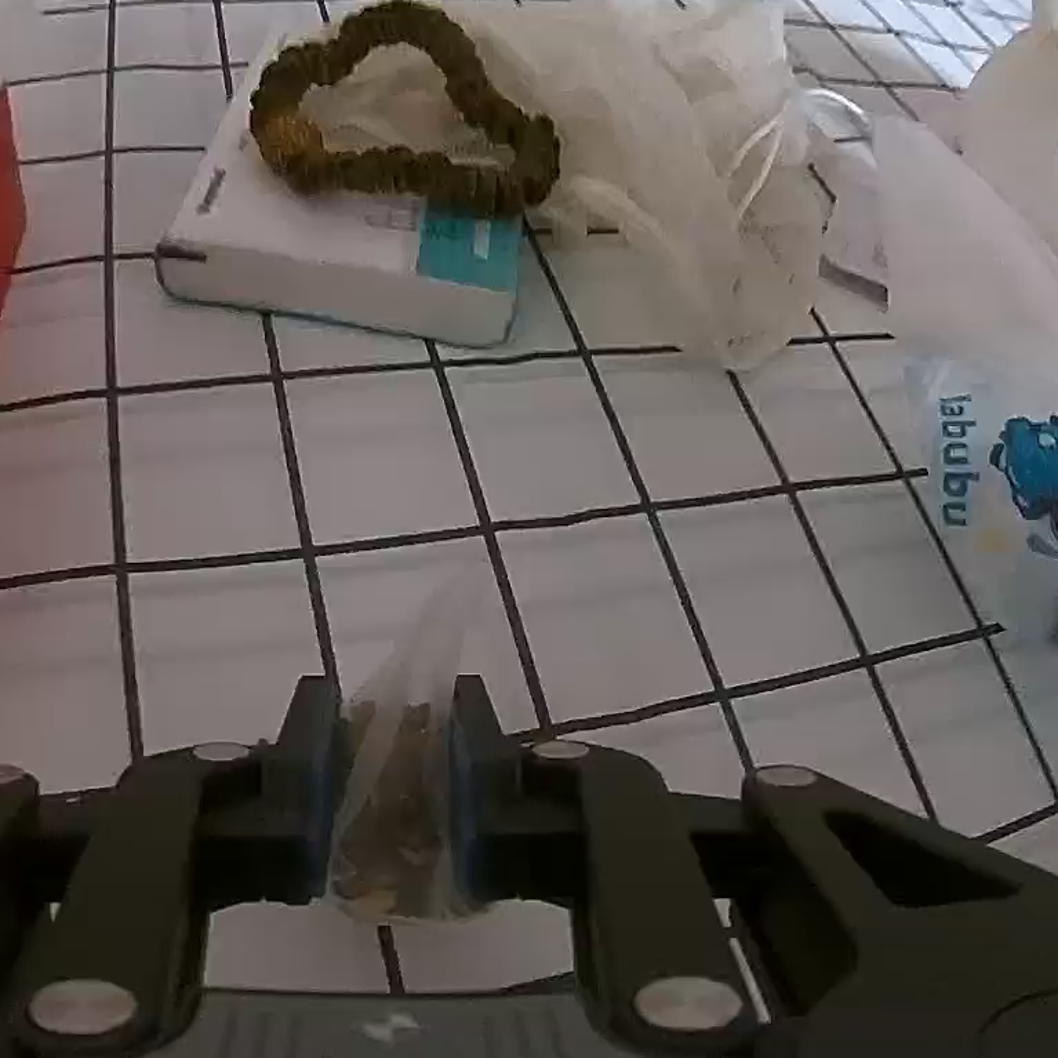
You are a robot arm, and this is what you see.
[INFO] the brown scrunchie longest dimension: 7.7 cm
